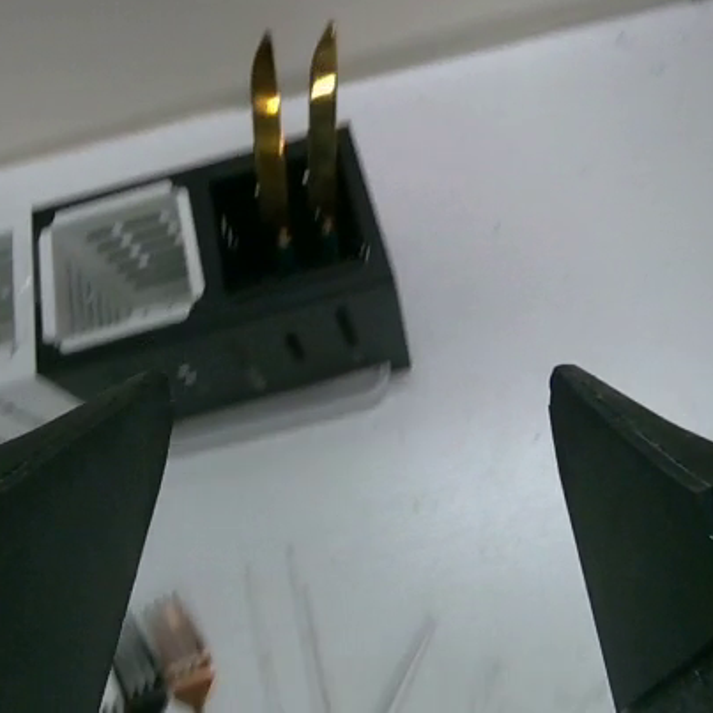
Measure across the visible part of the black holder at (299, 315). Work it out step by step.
Actual size ≈ 14.4 cm
Edges: (182, 170), (233, 403)
Size in the image = √((233 − 182)² + (403 − 170)²) = 239 px
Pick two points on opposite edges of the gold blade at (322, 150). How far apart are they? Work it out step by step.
Actual size ≈ 10.1 cm
Edges: (322, 34), (322, 220)
Size in the image = 220 − 34 = 186 px
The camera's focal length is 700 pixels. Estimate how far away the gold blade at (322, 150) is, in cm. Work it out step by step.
Depth = focal length × actual size / size in the image = 700 × 10.1 / 186 = 38.0 cm
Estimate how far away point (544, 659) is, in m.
0.382
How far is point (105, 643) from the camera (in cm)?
11.2
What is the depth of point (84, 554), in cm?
10.5
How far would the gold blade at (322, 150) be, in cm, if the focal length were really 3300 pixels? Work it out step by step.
Depth = focal length × actual size / size in the image = 3300 × 10.1 / 186 = 179.2 cm
